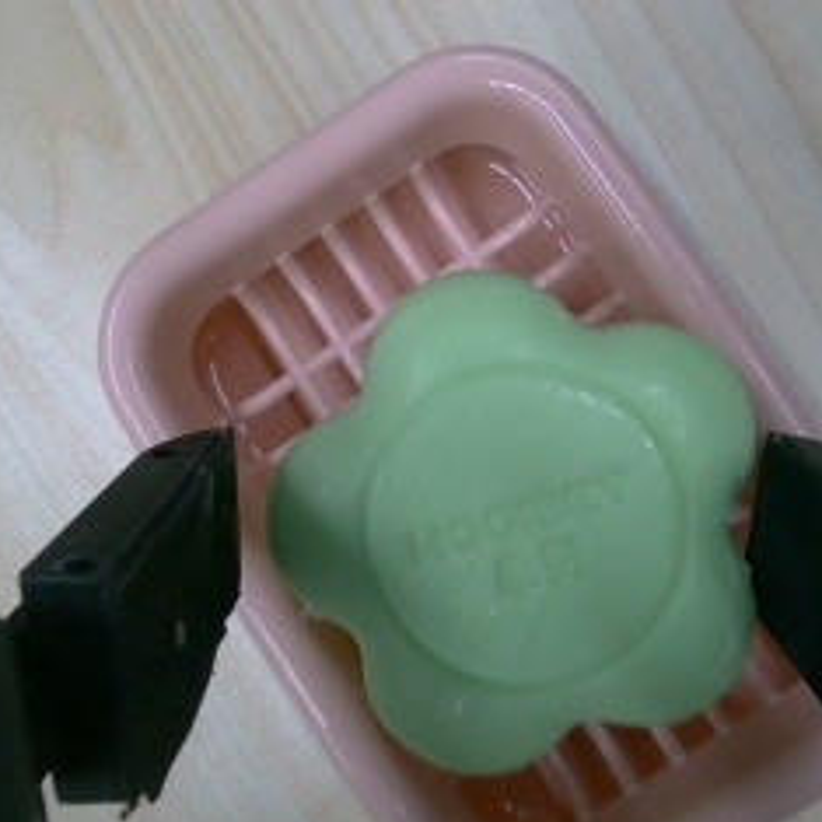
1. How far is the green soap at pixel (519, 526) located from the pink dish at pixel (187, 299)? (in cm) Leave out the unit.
6.2
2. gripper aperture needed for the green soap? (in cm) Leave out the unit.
5.6
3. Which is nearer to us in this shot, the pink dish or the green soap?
green soap
